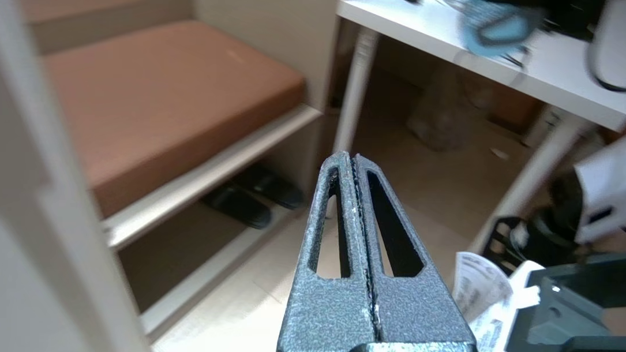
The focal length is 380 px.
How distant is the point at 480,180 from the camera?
157.4 centimetres

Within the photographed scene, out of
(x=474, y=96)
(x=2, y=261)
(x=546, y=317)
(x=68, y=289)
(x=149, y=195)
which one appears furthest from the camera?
(x=474, y=96)

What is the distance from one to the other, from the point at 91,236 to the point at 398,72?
1884 mm

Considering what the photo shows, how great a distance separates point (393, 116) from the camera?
5.913ft

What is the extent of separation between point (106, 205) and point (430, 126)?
1371mm

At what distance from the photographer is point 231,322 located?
994mm

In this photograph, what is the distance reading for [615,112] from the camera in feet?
1.981

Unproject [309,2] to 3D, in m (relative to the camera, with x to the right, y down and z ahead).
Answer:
(-0.010, -0.402, 0.867)

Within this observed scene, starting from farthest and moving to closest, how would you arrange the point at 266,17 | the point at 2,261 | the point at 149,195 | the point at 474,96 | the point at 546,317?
the point at 474,96 → the point at 266,17 → the point at 149,195 → the point at 2,261 → the point at 546,317

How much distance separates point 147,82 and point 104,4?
0.896ft

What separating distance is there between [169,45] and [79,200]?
66.5cm

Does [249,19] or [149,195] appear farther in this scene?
[249,19]

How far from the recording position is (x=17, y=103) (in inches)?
12.49

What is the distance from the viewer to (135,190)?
0.684m

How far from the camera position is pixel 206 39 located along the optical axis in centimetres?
101.5

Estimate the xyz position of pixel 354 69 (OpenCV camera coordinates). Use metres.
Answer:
(0.101, -0.263, 0.929)

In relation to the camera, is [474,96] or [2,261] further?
[474,96]

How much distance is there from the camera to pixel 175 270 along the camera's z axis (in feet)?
3.305

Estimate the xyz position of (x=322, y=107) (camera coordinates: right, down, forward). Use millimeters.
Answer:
(22, -185, 1011)

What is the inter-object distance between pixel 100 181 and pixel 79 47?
464 mm

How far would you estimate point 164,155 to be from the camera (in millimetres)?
704

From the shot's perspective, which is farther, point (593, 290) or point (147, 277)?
point (147, 277)

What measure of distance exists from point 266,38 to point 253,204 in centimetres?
49.1
